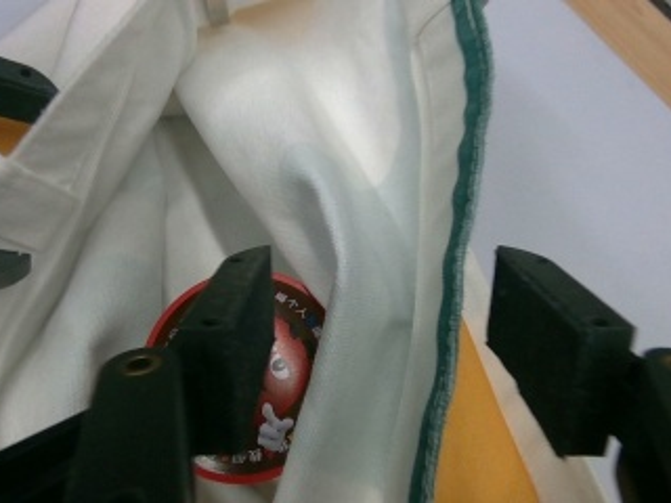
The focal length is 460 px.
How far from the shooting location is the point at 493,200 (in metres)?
0.254

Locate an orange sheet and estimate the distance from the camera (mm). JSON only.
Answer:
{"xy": [472, 418], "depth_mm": 186}

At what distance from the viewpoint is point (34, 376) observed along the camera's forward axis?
17.2cm

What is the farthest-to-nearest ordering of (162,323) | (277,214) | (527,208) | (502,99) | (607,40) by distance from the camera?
1. (607,40)
2. (502,99)
3. (527,208)
4. (277,214)
5. (162,323)

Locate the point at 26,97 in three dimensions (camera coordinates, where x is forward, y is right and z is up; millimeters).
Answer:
(155, -104, 52)

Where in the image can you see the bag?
[353, 210]

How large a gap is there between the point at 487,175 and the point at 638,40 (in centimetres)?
19.8

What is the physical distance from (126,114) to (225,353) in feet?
0.453

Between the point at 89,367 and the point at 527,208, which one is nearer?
the point at 89,367

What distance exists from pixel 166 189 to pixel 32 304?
3.09 inches

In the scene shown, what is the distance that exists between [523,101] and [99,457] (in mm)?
297

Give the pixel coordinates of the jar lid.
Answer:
(269, 399)

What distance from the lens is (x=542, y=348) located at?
81mm

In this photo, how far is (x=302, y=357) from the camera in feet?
0.428

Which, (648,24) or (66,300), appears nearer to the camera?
(66,300)

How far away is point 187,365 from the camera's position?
0.229 ft

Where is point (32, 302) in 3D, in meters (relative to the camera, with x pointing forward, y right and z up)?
(0.172, -0.113, -0.019)

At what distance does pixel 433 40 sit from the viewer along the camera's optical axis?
0.153 m

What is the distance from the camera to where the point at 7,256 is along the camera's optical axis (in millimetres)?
116

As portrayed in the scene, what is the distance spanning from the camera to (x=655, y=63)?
32.9 centimetres
